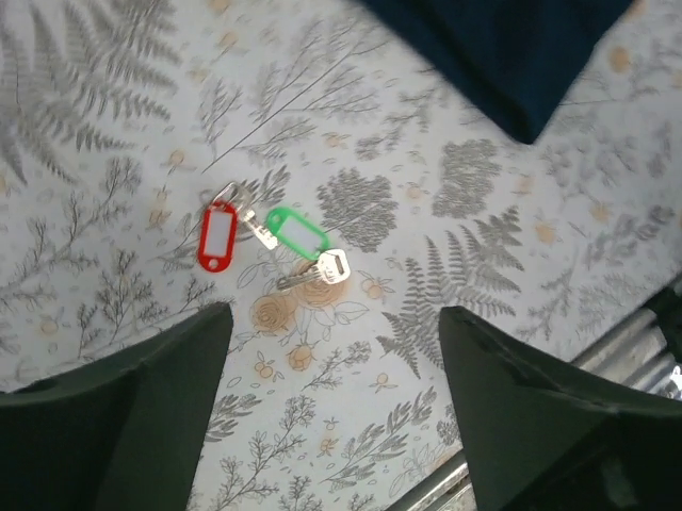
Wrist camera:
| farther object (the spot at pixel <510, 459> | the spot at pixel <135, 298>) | the spot at pixel <135, 298> |
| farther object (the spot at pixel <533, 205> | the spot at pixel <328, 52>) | the spot at pixel <533, 205> |
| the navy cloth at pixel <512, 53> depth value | 296mm |
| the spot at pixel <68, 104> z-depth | 258mm |
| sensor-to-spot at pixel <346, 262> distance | 303mm |
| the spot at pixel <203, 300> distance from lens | 281mm |
